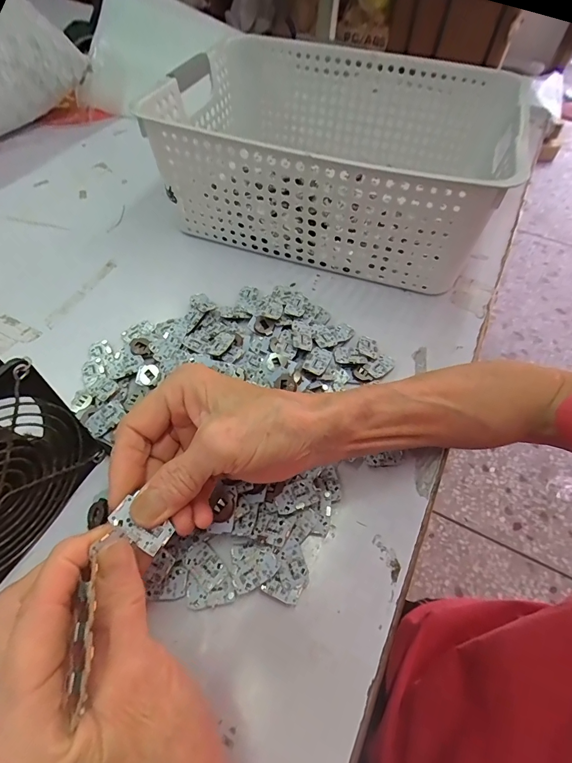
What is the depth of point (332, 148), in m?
0.371
